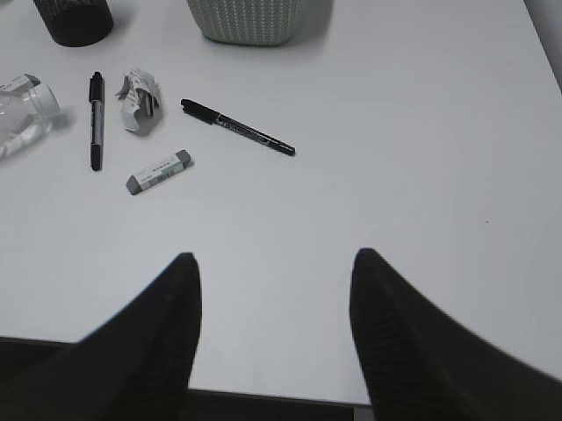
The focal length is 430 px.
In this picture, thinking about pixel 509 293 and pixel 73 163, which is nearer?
pixel 509 293

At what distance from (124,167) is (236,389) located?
235 millimetres

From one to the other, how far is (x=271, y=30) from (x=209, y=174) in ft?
0.65

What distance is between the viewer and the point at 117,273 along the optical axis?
0.36 m

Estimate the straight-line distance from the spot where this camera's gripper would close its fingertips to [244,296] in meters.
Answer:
0.23

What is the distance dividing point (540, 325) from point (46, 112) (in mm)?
478

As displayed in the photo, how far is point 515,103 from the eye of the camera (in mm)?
468

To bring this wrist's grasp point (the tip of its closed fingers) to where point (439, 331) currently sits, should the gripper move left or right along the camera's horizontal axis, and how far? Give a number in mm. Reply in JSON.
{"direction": "right", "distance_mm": 30}

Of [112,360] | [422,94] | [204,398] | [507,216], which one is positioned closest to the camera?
[112,360]

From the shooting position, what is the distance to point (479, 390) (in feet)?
0.20

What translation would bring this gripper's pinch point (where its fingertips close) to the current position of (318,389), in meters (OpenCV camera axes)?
(0.026, 0.114, 0.186)

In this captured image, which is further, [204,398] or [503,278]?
[503,278]

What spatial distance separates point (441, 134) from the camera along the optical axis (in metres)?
0.44

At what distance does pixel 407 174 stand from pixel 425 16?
0.855 feet

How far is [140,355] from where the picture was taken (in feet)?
0.24

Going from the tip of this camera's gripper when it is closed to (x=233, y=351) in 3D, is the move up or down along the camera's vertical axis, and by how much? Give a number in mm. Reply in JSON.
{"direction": "down", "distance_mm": 92}

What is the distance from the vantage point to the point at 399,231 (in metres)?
0.38

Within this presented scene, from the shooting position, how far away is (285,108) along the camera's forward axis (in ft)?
1.53

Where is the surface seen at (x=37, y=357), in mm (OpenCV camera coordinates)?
(-185, 123, 327)

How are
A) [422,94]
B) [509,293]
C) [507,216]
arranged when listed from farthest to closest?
[422,94], [507,216], [509,293]

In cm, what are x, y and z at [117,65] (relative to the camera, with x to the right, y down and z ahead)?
(-19.4, -15.1, 50.9)

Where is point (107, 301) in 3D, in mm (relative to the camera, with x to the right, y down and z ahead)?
(-139, 86, 345)

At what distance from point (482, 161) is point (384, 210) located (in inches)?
4.61

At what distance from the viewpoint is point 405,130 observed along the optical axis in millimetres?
447

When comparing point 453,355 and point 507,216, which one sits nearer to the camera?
point 453,355

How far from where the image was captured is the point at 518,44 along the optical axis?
1.714 ft

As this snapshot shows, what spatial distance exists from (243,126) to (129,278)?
185 mm
